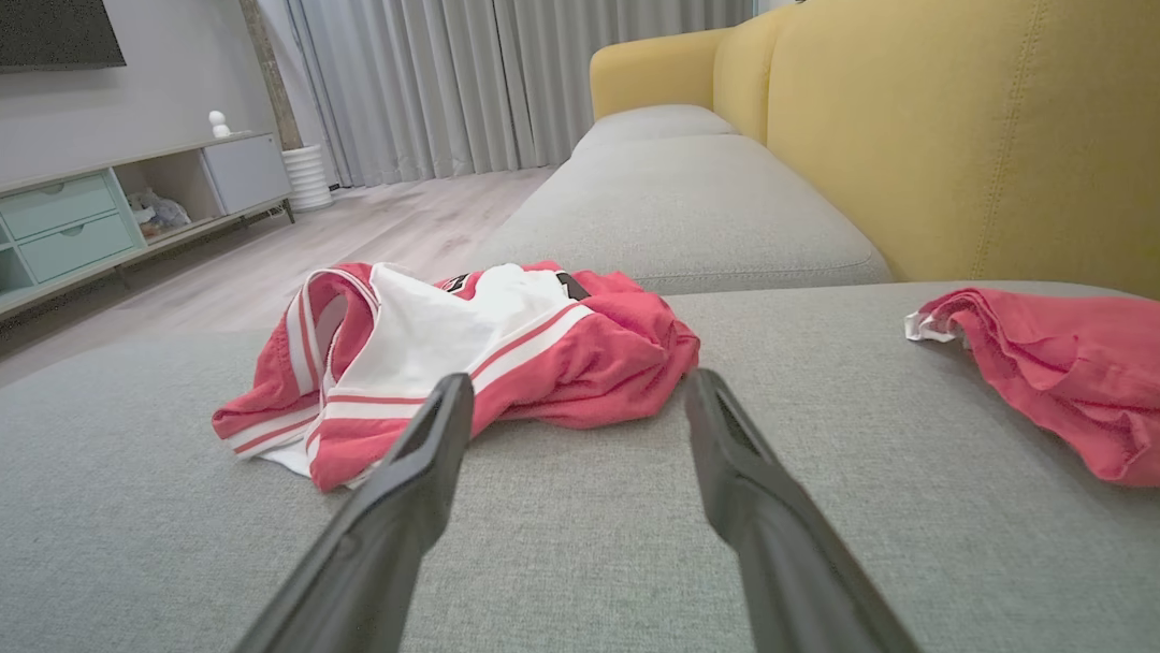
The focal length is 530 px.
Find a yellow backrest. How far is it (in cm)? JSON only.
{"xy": [1013, 113], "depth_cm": 47.4}
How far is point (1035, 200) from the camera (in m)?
0.490
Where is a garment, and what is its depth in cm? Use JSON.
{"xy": [574, 347], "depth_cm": 27.0}
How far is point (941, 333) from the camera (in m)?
0.290
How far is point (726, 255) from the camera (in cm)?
61.2
